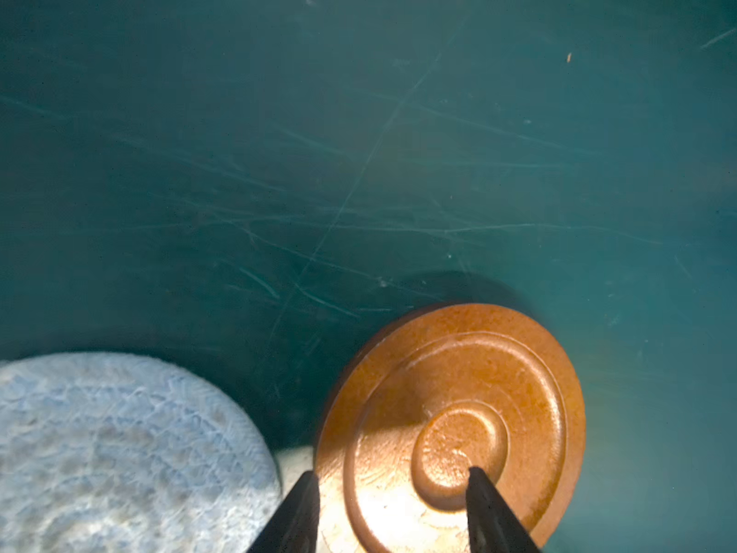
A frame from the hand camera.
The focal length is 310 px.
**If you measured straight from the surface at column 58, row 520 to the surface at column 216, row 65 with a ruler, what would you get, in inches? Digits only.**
5

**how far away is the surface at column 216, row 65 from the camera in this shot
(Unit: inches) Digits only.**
4

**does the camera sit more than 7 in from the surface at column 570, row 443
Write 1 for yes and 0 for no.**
0

